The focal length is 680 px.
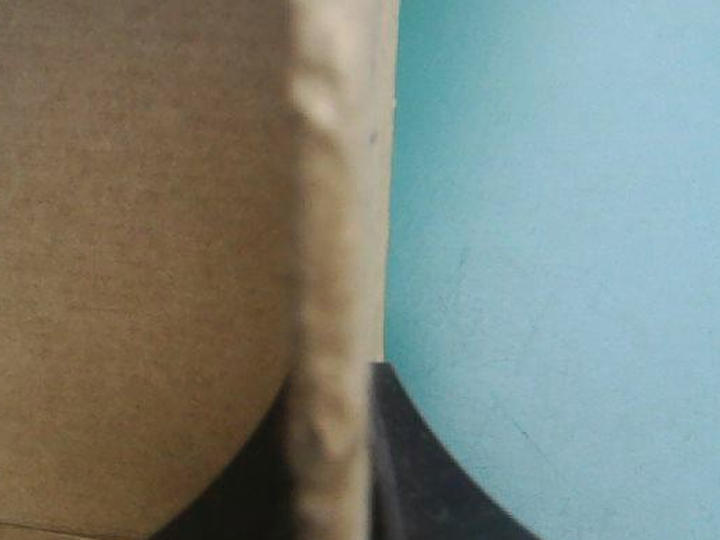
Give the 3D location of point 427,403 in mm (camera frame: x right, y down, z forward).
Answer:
(32, 65, 338)

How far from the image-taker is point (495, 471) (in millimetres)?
330

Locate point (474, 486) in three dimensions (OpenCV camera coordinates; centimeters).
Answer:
(1.4, 2.6, 8.4)

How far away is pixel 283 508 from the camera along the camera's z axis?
0.254 feet

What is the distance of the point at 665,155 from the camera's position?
0.353 meters

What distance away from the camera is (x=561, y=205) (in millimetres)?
350

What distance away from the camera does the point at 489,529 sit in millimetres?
74

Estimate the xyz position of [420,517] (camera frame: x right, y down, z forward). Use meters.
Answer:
(0.006, 0.027, 0.076)

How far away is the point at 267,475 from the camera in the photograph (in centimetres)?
8.4

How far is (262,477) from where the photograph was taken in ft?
0.273

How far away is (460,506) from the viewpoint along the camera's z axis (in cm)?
7.9

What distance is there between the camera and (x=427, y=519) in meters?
0.075
